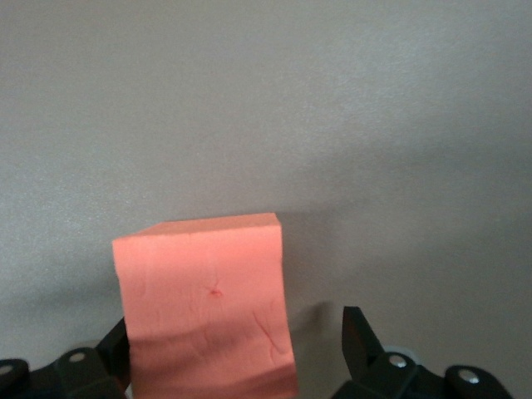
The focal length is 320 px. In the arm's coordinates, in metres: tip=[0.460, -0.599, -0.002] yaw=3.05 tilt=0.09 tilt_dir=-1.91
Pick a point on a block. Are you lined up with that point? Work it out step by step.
Block: at (202, 290)
Where the gripper would land: (248, 324)
Error right in the picture ≈ -0.013 m
Error up in the picture ≈ 0.032 m
Picture right, in the arm's axes = (cos(yaw), sin(yaw)) = (cos(3.05), sin(3.05)) = (-0.996, 0.091)
Picture up, in the arm's axes = (-sin(yaw), cos(yaw)) = (-0.091, -0.996)
Move = error right * picture right + error up * picture up = -0.013 * (-0.996, 0.091) + 0.032 * (-0.091, -0.996) = (0.010, -0.033) m
Target = tip + move = (0.460, -0.599) + (0.010, -0.033) = (0.470, -0.632) m
Length of the move = sqrt(0.010^2 + (-0.033)^2) = 0.034 m
Lined up (within 0.02 m)? 0.034 >= 0.02, so no
